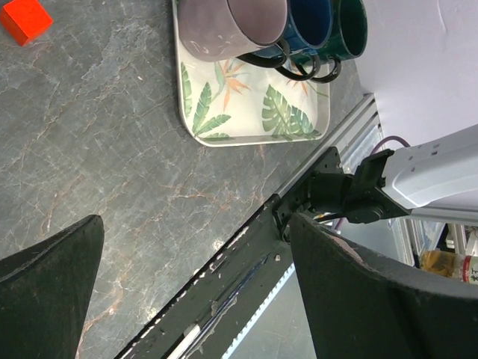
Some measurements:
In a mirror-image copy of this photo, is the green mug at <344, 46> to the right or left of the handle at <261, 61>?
left
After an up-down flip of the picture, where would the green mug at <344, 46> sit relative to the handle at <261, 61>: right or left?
right
